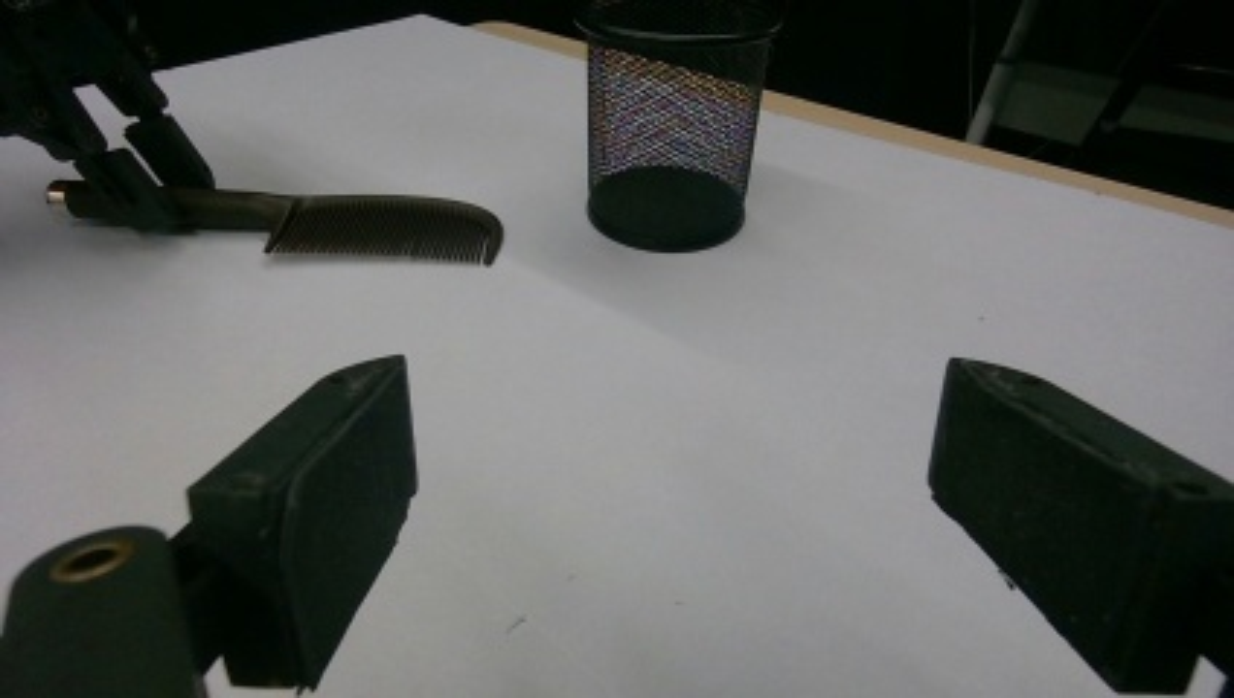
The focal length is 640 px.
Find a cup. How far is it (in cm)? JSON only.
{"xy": [670, 123], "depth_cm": 26.6}
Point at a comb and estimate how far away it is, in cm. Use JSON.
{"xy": [388, 222], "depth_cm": 31.4}
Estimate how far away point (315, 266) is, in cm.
29.2
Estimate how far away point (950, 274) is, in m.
0.298
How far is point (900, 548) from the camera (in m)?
0.187
